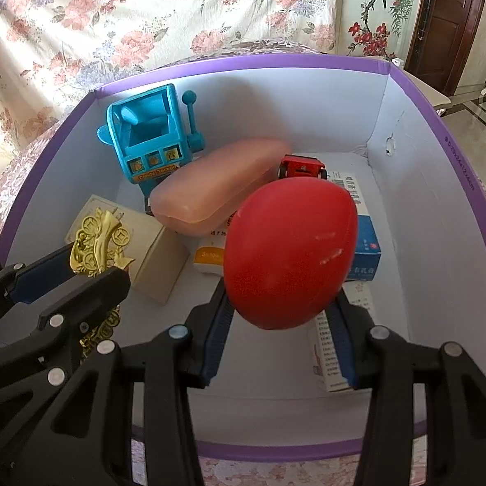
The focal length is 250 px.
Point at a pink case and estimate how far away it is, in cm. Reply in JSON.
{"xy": [199, 195], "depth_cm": 14.4}
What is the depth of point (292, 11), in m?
0.64
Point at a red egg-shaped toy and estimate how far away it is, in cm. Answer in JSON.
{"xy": [291, 240], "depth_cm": 8.4}
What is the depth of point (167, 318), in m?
0.18
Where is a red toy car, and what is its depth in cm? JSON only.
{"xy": [293, 166], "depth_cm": 18.9}
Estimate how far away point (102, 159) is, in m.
0.21
